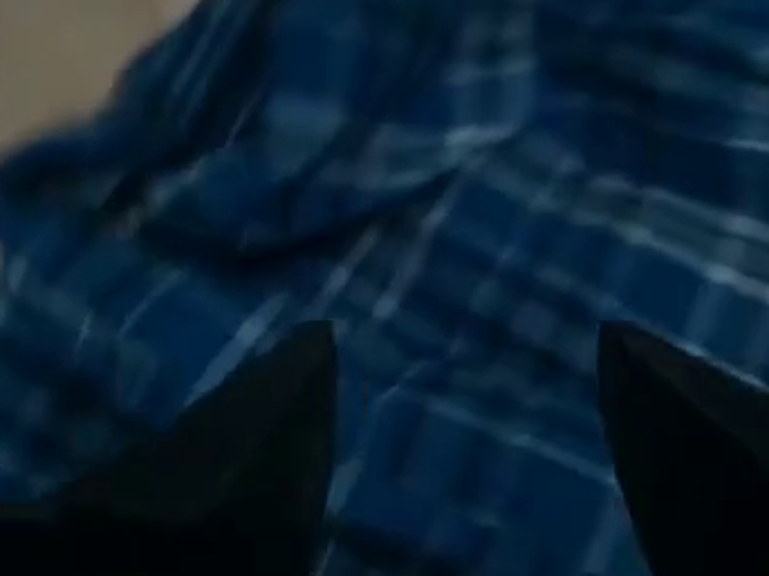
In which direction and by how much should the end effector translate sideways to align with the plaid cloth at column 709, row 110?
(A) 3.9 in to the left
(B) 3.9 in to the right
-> B
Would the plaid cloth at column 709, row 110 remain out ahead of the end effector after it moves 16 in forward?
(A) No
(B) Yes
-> A
